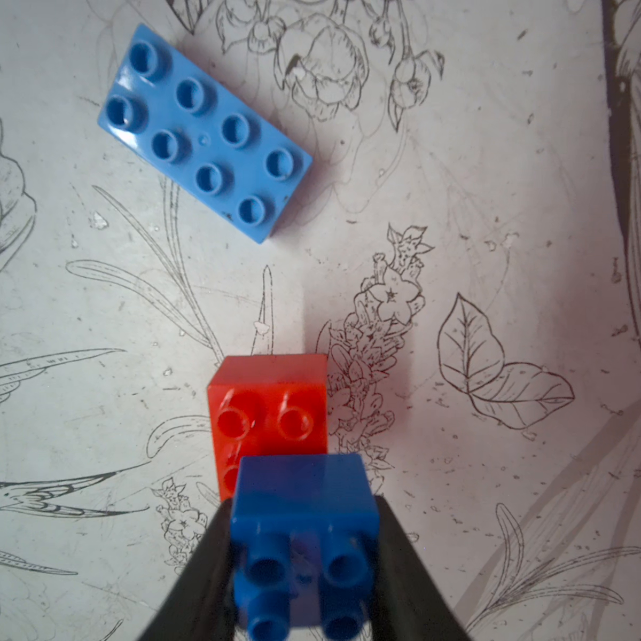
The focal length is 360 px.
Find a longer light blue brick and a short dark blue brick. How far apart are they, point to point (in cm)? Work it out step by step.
Longer light blue brick: at (202, 134), depth ~ 11.5 cm
Short dark blue brick: at (300, 501), depth ~ 8.0 cm
Gap in the image plane ~ 9.7 cm
Depth gap = 11.5 - 8.0 = 3.5 cm
Total distance = sqrt(gap in the image plane**2 + depth gap**2) = sqrt(9.7**2 + 3.5**2) = 10.3 cm
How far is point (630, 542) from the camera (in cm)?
16.8
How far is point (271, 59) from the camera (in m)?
0.124
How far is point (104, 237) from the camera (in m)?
0.144
